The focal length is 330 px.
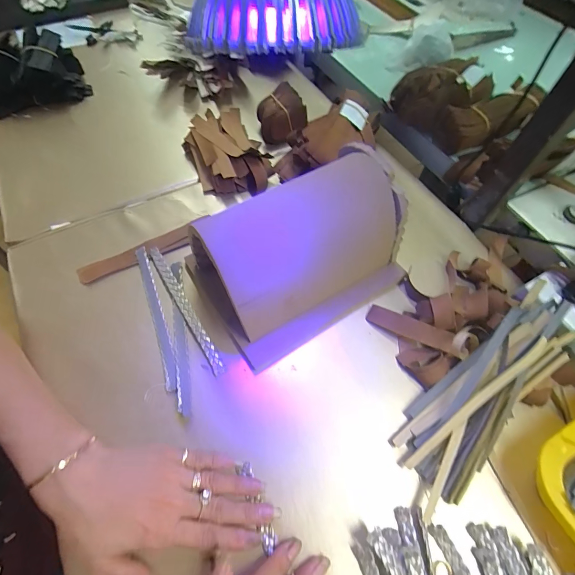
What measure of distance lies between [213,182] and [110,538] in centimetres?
38.0

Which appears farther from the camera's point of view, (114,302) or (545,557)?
(114,302)

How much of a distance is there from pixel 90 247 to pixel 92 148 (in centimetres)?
20.0

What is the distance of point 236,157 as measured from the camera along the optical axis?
16.91 inches

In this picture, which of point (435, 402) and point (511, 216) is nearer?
point (435, 402)

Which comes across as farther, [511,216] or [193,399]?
[511,216]

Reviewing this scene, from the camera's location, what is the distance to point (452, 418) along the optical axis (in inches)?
11.59

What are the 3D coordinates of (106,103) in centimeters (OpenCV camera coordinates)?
(-30.4, -30.8, 55.2)

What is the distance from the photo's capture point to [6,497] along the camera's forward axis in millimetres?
285

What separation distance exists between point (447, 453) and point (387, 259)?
198 millimetres

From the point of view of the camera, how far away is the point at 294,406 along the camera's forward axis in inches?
12.71

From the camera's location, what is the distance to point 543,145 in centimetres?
32.0

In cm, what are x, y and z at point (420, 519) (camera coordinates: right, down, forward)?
(10.9, 18.9, 26.8)

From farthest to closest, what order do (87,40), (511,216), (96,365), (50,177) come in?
(87,40) > (50,177) > (511,216) > (96,365)

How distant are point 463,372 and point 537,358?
6.3 cm

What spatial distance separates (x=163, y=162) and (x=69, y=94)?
21.2 centimetres

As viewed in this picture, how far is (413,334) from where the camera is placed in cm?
33.8

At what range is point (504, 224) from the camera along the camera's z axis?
1.343 ft

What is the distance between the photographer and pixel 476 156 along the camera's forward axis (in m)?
0.41

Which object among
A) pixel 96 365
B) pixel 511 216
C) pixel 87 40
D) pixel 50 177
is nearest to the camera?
pixel 96 365

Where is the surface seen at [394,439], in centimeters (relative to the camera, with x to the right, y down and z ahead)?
(9.7, 13.9, 30.0)

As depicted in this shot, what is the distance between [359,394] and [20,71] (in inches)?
26.57

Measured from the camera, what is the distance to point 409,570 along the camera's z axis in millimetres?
251
